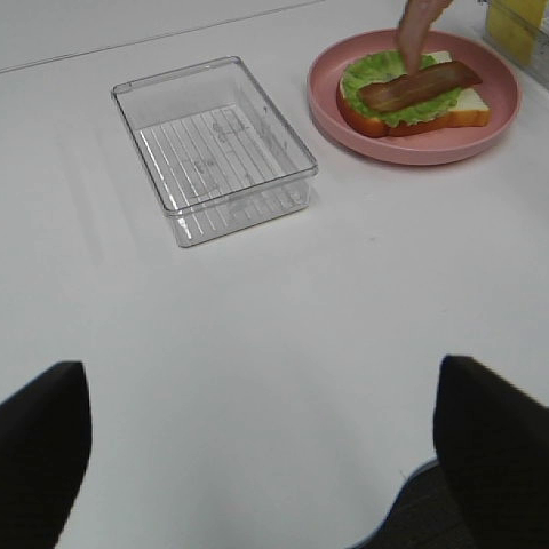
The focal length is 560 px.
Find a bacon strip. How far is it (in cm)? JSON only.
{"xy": [391, 96], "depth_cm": 55.1}
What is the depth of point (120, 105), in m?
0.537
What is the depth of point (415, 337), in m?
0.411
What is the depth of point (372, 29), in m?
0.696
